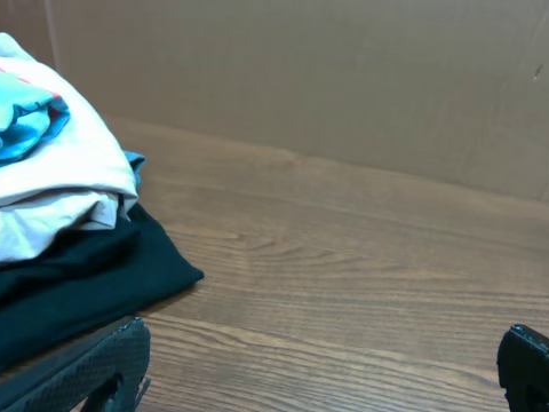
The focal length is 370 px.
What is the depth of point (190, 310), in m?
0.300
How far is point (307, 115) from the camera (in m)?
0.590
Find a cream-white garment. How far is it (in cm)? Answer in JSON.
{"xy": [68, 188], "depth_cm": 24.9}
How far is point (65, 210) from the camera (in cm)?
24.3
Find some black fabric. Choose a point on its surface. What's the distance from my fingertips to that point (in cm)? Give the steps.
Where the fingertips would meet: at (323, 338), depth ≈ 9.5 cm
Black fabric: at (47, 309), depth ≈ 24.3 cm
Forward = object depth − fingertip depth = 24.3 − 9.5 = 14.8 cm
Right of the fingertips ≈ -18.4 cm
Down from the fingertips ≈ 3.4 cm
Straight-line distance = √(forward² + right² + down²) = √(14.8² + (-18.4)² + 3.4²) = 23.9 cm
